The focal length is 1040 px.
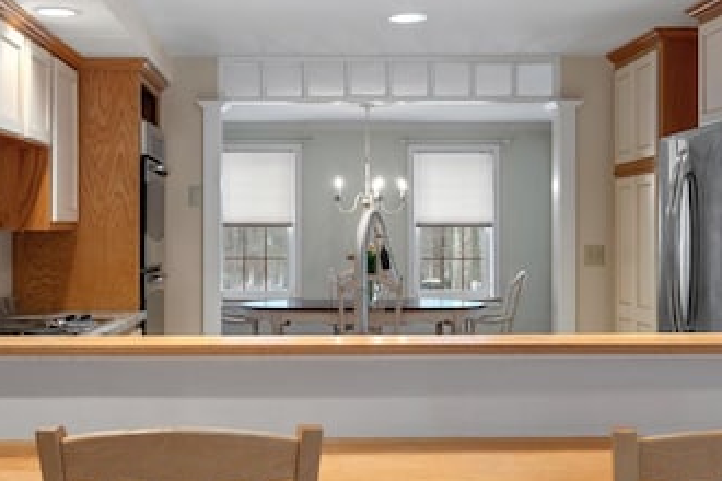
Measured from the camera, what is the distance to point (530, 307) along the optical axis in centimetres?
1003

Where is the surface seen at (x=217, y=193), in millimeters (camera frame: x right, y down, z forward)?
(-818, -268, 5898)

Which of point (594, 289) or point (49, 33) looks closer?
point (49, 33)

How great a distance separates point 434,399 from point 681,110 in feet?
11.3

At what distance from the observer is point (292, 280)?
9.76 m

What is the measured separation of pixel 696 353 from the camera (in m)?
2.22

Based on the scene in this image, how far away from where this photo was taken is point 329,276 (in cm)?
965

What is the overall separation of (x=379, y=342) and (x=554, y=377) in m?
0.38

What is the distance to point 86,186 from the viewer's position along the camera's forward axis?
17.1ft

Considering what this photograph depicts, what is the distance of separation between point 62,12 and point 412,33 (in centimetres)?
194

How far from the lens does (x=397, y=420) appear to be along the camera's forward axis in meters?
2.21

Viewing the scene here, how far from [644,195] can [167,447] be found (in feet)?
14.4

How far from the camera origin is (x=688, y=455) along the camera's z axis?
1566 mm

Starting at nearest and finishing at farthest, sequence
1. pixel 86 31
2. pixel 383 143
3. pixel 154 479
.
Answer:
1. pixel 154 479
2. pixel 86 31
3. pixel 383 143

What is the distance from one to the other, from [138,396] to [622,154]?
13.8ft

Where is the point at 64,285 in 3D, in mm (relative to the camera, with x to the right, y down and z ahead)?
(-1516, 229, 5246)

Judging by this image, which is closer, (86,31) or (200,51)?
(86,31)

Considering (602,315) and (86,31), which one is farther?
(602,315)

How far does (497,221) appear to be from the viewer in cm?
982

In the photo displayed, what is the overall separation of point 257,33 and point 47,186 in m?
1.35

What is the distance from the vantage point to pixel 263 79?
597cm

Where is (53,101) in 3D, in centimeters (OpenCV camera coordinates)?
(-139, -63, 465)

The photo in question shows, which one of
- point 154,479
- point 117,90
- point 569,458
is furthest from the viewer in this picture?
point 117,90
